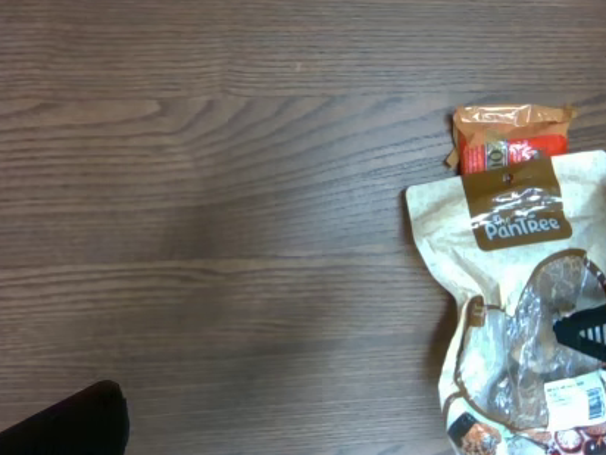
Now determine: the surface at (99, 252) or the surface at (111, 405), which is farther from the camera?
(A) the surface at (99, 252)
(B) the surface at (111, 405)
A

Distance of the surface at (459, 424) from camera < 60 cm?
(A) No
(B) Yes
B

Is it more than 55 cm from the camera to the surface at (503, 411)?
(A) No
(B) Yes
A

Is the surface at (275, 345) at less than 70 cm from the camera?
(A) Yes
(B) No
A

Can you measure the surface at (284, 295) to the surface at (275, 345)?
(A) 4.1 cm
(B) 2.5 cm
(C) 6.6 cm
A

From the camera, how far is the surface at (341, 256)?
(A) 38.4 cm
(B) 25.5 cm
A

